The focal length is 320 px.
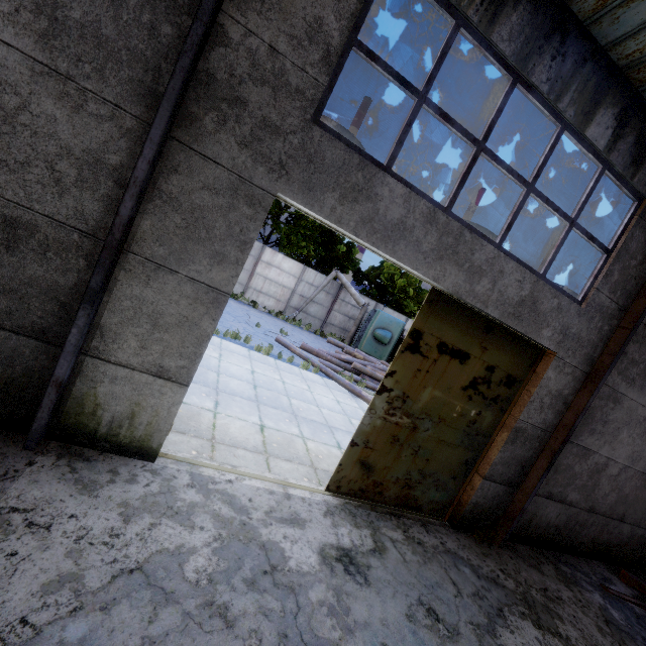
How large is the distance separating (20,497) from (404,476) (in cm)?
534

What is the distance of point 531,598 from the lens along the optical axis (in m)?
5.41

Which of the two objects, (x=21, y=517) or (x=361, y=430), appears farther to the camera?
(x=361, y=430)

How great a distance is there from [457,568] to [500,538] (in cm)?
187

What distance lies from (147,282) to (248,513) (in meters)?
3.24

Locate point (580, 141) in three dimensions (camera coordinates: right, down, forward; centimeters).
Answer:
(396, -278, 496)

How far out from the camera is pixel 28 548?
9.16 ft

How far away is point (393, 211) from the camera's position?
4.37 metres

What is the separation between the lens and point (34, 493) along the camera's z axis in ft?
10.7

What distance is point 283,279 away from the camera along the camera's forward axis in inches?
833

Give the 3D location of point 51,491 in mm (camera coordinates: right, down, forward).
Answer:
(-2817, 1747, 3357)

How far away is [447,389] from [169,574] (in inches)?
183

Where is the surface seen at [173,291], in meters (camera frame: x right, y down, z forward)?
(-1.80, -0.38, 3.88)

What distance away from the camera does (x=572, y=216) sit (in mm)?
5301

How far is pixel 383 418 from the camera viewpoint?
5449 mm

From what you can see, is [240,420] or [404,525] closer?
[404,525]

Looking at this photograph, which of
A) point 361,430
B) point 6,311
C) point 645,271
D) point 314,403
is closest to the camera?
point 6,311

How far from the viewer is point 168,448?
4.89 m

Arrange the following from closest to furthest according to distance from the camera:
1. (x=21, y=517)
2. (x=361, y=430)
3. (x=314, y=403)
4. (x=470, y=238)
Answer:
(x=21, y=517)
(x=470, y=238)
(x=361, y=430)
(x=314, y=403)

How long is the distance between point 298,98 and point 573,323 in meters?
5.82

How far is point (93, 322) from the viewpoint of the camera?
373 centimetres

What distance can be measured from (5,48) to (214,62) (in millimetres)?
1850

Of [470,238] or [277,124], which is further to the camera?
[470,238]
